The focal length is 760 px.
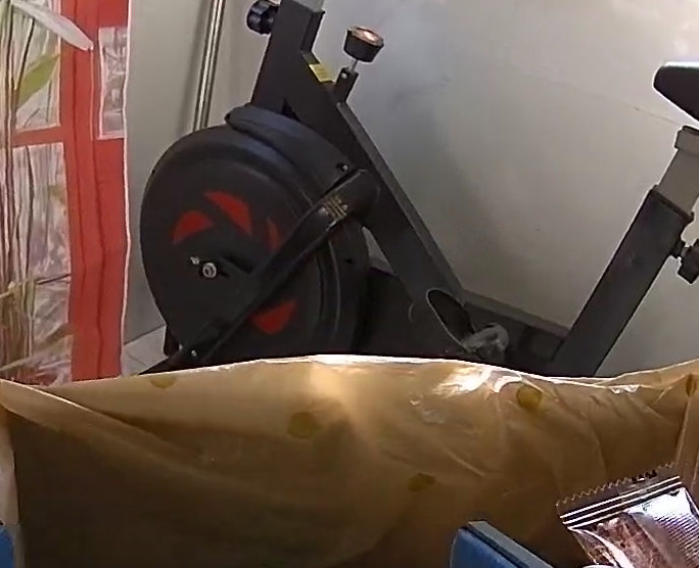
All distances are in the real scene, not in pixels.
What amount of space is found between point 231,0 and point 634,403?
133.4 centimetres

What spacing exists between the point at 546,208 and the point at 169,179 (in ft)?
2.092

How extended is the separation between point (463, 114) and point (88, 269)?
68.0cm

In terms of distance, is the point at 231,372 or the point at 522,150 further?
the point at 522,150

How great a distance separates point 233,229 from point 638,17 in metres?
0.727

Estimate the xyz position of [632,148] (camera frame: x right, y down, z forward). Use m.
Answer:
(0.443, -0.213, 1.125)

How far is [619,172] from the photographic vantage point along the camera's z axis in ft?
3.768

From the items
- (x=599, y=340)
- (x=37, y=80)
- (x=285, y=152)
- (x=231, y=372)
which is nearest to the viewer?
(x=231, y=372)

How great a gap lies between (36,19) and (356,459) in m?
0.706

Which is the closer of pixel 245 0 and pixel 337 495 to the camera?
pixel 337 495

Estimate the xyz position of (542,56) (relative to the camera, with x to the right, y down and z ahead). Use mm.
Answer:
(315, -364, 1168)

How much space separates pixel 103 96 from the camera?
2.947 feet

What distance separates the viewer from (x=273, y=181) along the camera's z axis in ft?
3.755

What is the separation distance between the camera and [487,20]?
1201mm

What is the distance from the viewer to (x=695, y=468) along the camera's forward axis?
0.292 m

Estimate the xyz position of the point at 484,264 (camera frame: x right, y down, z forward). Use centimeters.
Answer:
(24.0, -3.7, 134.3)

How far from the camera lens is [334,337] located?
1169 millimetres

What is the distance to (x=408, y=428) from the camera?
27.3cm

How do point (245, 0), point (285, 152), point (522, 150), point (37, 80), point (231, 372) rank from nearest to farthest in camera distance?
point (231, 372) → point (37, 80) → point (285, 152) → point (522, 150) → point (245, 0)

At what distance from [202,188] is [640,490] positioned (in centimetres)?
110.5

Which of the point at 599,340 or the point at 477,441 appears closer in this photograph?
the point at 477,441

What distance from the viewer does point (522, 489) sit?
0.946 ft

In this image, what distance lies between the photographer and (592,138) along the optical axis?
45.62 inches
